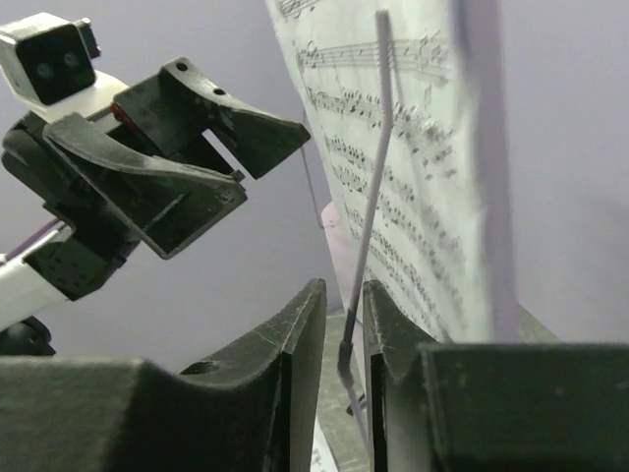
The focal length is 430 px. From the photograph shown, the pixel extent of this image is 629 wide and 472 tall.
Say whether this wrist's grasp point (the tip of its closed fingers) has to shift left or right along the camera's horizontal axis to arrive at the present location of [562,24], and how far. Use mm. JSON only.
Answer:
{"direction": "right", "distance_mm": 285}

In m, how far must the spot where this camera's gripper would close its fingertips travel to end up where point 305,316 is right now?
0.05

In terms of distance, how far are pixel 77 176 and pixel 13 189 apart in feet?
1.76

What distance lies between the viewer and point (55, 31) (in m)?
0.28

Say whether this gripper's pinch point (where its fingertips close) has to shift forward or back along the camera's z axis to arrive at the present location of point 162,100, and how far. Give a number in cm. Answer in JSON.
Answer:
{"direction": "forward", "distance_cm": 16.0}

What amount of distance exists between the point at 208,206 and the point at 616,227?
20.38 inches

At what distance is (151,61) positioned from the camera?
726mm

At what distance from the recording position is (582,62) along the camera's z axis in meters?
0.47

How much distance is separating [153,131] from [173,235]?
0.07m

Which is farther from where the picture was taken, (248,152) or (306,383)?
(248,152)

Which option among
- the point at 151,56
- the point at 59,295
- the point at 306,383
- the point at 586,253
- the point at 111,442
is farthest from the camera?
the point at 151,56

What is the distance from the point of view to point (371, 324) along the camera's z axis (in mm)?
101

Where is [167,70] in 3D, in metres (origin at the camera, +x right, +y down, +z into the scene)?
(-0.101, -0.115, 0.307)

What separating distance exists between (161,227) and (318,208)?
633mm

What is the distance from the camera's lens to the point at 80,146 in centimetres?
25.8

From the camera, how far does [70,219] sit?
376mm

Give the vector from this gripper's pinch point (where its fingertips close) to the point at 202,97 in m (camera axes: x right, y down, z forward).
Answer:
(-0.088, -0.114, 0.157)

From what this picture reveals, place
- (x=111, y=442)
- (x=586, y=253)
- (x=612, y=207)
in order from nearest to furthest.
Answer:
(x=111, y=442) < (x=612, y=207) < (x=586, y=253)

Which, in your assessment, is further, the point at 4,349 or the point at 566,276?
the point at 566,276

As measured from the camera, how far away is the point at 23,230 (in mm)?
803

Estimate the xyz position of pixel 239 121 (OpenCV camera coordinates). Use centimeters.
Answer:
(-5.1, -7.9, 30.1)

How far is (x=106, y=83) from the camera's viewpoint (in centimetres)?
31.8

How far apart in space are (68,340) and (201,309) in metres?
0.26

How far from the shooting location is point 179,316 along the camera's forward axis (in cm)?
92.8

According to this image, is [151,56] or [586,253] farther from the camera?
[151,56]

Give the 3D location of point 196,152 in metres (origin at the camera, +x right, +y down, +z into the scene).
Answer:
(-0.085, -0.060, 0.321)

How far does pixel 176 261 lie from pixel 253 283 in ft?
0.53
